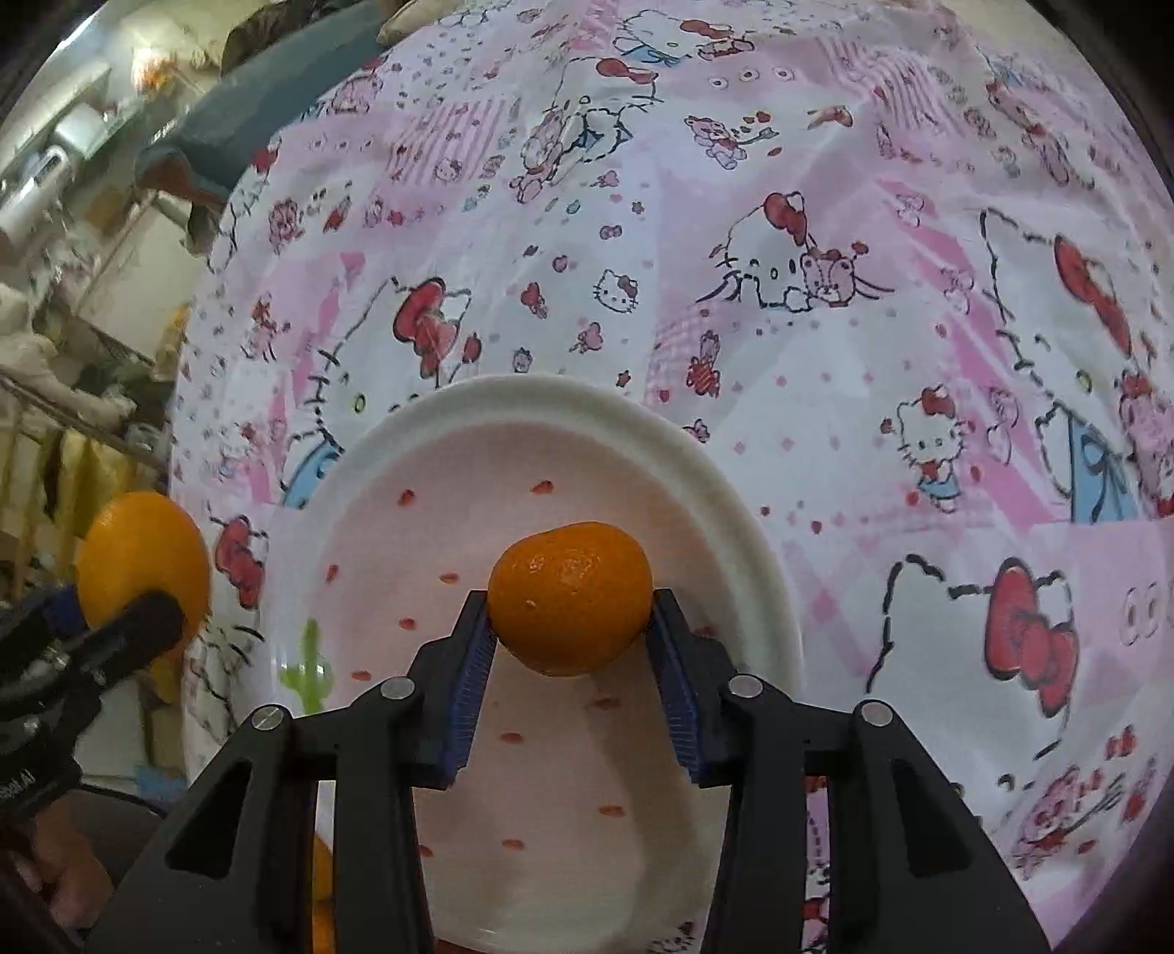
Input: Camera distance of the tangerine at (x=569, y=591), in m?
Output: 0.101 metres.
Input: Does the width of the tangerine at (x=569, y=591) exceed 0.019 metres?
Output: Yes.
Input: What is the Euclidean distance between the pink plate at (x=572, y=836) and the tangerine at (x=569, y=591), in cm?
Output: 8.9 centimetres.
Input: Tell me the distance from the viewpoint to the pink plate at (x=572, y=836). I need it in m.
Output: 0.114 metres.
